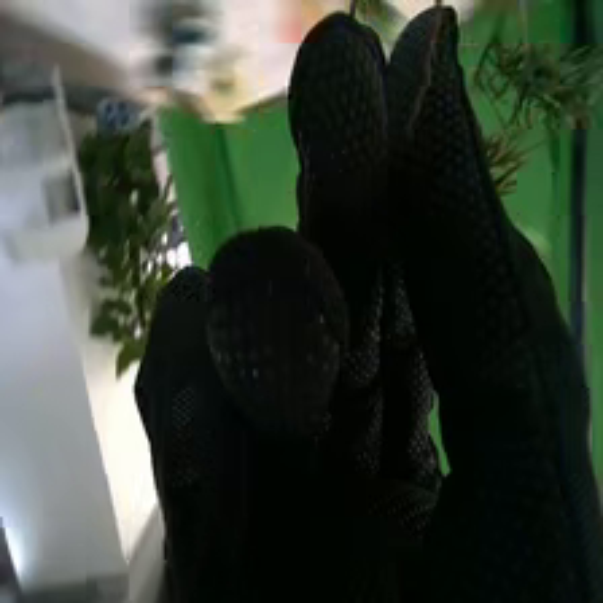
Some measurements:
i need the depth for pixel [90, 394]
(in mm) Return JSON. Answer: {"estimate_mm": 2466}
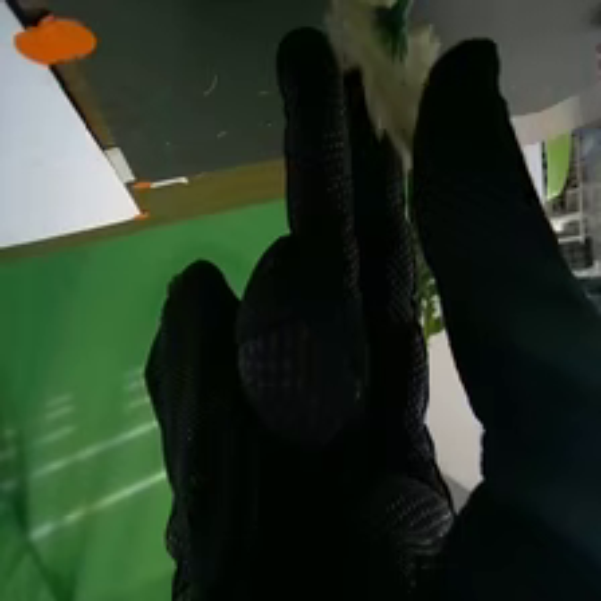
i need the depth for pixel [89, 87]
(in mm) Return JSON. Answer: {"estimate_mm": 111}
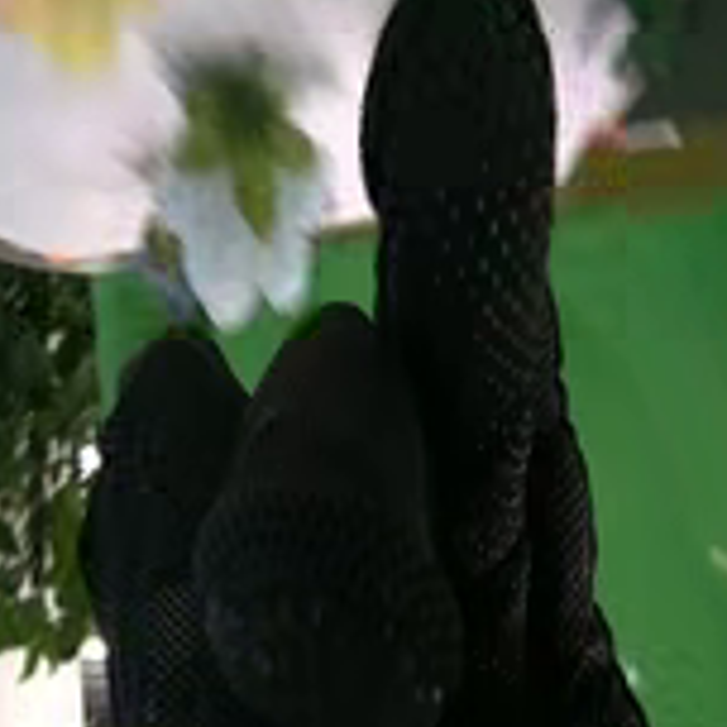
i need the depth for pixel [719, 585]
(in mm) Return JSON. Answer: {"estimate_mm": 1057}
